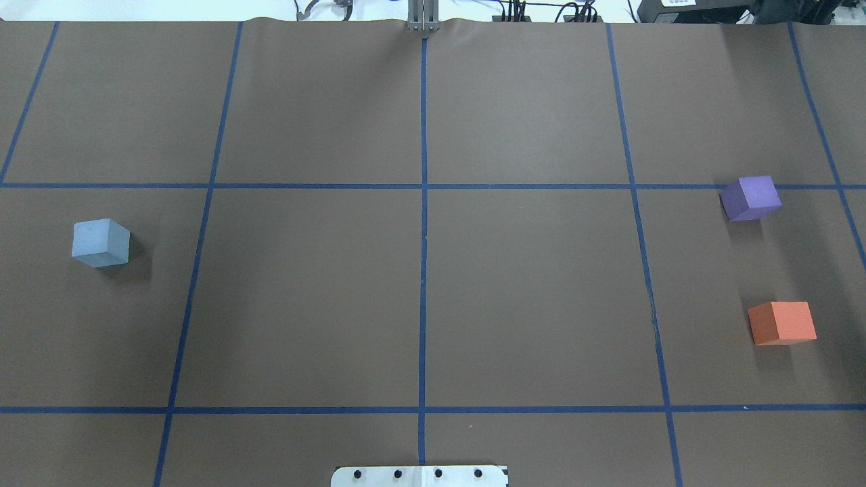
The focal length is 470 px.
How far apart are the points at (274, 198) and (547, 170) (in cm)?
52.3
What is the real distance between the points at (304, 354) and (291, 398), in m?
0.07
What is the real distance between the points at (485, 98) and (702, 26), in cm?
52.3
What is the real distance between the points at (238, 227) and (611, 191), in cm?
69.9
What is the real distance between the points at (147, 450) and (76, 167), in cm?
54.9
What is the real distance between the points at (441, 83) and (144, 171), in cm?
60.5
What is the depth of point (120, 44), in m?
1.01
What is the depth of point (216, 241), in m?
0.86
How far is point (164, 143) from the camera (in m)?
0.93
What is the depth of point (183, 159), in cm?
91.6
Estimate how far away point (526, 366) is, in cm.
78.7
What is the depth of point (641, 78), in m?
0.99
